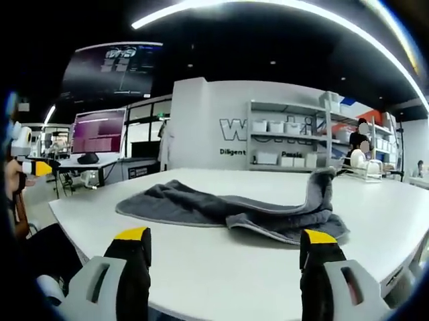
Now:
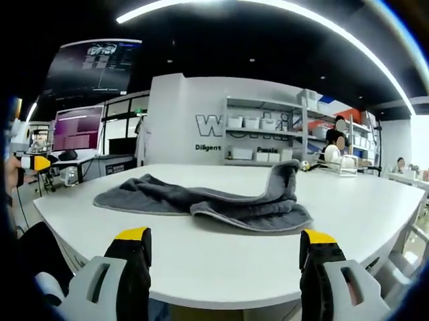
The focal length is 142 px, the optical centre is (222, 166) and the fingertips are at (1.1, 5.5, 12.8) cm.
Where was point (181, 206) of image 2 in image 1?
[216, 217]
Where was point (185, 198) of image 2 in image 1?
[220, 209]
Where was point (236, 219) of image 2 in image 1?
[277, 232]
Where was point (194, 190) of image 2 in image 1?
[229, 199]
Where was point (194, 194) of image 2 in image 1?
[230, 205]
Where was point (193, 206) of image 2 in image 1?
[230, 218]
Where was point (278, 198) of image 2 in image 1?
[316, 209]
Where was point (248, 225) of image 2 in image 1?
[289, 238]
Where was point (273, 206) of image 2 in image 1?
[312, 217]
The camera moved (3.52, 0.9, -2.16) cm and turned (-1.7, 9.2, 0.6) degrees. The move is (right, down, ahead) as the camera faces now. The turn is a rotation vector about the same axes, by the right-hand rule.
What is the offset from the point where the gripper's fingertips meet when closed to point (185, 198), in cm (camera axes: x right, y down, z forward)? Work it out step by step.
Same point in image 1: (220, 209)
Lens distortion: too large to triangulate
Depth ≈ 31.7 cm
Right of the camera ≈ -8.7 cm
Down from the camera ≈ 7.5 cm
From the fingertips = (right, down, depth) - fingertips = (-8.7, 7.5, 31.7) - (1.1, 5.5, 12.8) = (-9.8, 2.0, 18.9) cm
Between the fingers? no
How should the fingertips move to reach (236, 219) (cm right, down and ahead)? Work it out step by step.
Same point in image 1: (277, 232)
Lens distortion: too large to triangulate
Depth ≈ 27.7 cm
Right of the camera ≈ 2.9 cm
Down from the camera ≈ 10.9 cm
From the fingertips = (right, down, depth) - fingertips = (2.9, 10.9, 27.7) - (1.1, 5.5, 12.8) = (1.8, 5.4, 14.9) cm
Between the fingers? no
